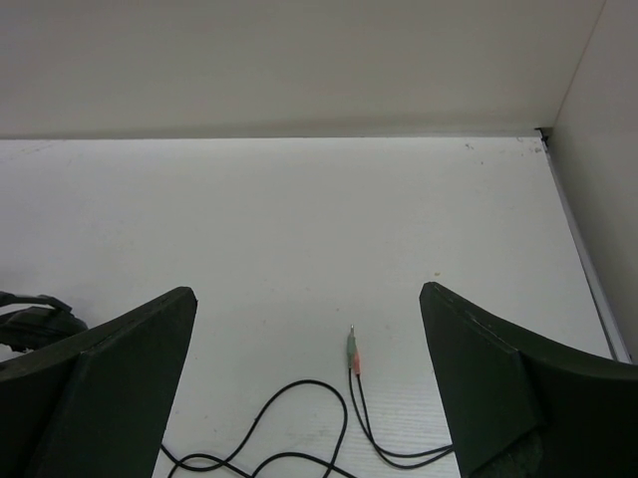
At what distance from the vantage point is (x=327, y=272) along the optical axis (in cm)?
49.9

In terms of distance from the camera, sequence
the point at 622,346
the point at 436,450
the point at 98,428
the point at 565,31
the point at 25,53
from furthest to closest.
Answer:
the point at 25,53, the point at 565,31, the point at 622,346, the point at 436,450, the point at 98,428

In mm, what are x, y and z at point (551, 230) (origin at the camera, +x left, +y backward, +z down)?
(-299, -506, -15)

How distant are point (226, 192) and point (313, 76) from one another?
227 mm

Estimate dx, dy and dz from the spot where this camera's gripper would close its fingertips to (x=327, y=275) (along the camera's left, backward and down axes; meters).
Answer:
(-0.013, -0.348, 0.023)

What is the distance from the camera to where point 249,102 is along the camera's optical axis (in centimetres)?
66.2

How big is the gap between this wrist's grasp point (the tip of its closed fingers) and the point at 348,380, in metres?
0.29

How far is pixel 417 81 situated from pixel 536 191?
24.1cm

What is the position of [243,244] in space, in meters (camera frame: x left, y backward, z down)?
(0.106, -0.541, 0.003)

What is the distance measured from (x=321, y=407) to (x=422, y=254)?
0.23m

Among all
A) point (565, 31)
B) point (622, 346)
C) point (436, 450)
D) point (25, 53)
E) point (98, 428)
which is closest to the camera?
point (98, 428)

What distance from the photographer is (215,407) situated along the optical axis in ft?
1.34

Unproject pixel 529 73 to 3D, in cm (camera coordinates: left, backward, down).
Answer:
(-30.8, -57.4, -24.9)

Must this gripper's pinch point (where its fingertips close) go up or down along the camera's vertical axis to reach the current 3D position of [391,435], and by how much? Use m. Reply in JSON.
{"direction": "down", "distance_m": 0.167}

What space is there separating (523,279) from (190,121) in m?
0.59

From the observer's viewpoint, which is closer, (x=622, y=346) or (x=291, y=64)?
(x=622, y=346)

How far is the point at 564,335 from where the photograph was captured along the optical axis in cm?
41.9

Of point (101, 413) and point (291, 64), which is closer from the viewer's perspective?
point (101, 413)

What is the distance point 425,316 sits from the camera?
0.477 feet

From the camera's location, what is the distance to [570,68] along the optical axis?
564 mm

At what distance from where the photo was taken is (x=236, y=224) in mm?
564

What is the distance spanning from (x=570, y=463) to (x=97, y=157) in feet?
2.61

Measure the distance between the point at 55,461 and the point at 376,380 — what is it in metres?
0.37

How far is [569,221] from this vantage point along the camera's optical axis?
20.38 inches

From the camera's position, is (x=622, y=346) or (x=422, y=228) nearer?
(x=622, y=346)

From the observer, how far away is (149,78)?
0.65 meters

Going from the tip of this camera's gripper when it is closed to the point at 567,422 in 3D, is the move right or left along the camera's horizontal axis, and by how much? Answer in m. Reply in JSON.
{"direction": "right", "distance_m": 0.044}
